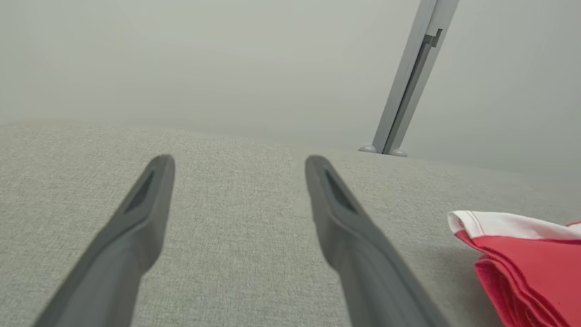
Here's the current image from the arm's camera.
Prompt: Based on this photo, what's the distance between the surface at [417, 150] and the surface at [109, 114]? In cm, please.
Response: 70.4 centimetres.

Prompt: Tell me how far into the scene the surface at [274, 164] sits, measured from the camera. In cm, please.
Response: 39.6 centimetres.

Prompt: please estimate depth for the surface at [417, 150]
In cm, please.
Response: 81.5 centimetres.

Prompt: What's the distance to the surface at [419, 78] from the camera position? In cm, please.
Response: 72.9 centimetres.

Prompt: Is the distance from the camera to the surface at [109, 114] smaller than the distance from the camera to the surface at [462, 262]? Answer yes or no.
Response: No.

